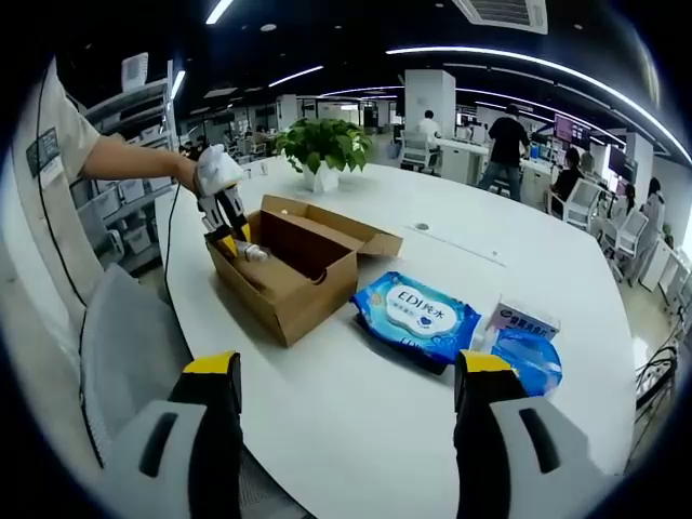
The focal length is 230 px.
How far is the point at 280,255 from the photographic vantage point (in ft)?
1.621

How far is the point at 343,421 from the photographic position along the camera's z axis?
21.2 centimetres

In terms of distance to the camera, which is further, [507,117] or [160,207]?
[507,117]

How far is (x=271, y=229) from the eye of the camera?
492 mm

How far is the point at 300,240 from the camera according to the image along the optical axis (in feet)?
1.418

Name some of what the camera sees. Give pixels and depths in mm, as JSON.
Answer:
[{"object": "white carton", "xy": [522, 320], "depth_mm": 249}, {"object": "smaller blue pack", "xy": [524, 355], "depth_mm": 197}, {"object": "white table", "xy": [357, 422], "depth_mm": 210}, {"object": "potted plant", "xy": [324, 146], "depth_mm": 732}, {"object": "bottle", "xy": [251, 251], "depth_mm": 382}]

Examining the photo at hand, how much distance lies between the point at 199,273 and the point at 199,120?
6.913 meters

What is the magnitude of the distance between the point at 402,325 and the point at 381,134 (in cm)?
627.1

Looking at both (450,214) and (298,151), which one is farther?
(298,151)

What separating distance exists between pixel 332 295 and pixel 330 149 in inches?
23.32

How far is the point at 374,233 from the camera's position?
50.1cm

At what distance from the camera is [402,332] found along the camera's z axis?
0.905ft

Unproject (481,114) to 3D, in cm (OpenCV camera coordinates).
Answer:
(372.3, -391.3, 457.2)

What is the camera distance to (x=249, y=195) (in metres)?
0.910

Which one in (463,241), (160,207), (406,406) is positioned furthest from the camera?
(160,207)

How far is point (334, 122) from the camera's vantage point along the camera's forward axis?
719mm

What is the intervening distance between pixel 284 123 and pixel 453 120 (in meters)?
4.731

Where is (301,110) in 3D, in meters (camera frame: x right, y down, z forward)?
(-1.369, -4.343, 5.743)
